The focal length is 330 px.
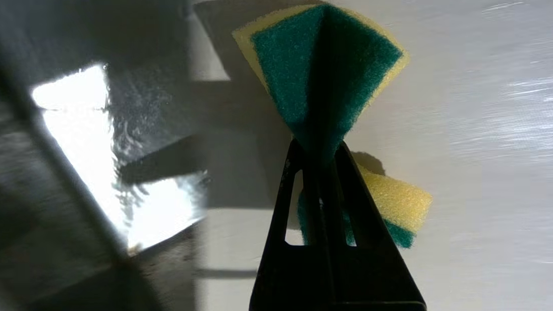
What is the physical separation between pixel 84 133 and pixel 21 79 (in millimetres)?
65

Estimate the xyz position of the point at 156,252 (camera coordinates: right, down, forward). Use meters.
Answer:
(-0.138, 0.113, 0.384)

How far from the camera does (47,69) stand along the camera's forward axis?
11.61 inches

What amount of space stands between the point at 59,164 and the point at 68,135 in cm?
3.0

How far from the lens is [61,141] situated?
31.8 centimetres

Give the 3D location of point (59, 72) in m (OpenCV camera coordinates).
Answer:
(-0.193, -0.074, 0.299)

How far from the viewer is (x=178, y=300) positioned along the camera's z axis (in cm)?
33.2

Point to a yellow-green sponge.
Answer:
[323,68]

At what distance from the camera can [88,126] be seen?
12.57 inches

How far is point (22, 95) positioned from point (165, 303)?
0.23 metres

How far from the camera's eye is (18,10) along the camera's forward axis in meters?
0.28

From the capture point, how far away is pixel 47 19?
0.28 metres

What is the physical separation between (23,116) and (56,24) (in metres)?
0.09

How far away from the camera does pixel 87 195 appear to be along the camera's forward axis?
0.34 metres

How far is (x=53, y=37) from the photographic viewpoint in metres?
0.29
